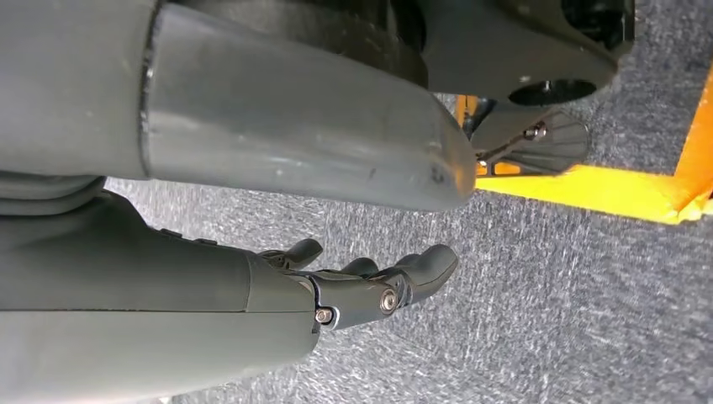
Q: From the camera's point of view, is the spot at (535, 134) more than 6.2 inches away?
A: yep
Q: From the camera's point of view, is the spot at (710, 230) more than 30 inches away?
A: nope
Q: From the camera's point of view, is the spot at (571, 326) more than 7 inches away?
A: yep
Q: From the camera's point of view, is the spot at (656, 48) more than 10 inches away?
A: yep
